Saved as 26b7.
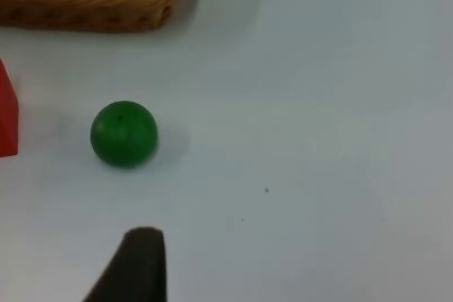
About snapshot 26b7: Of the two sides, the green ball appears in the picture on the left.
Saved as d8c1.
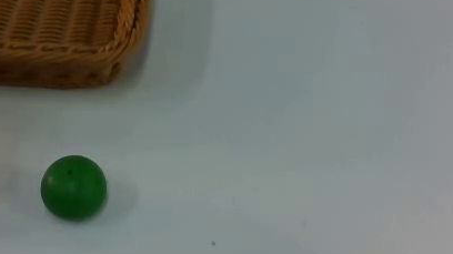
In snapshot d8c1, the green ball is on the left.
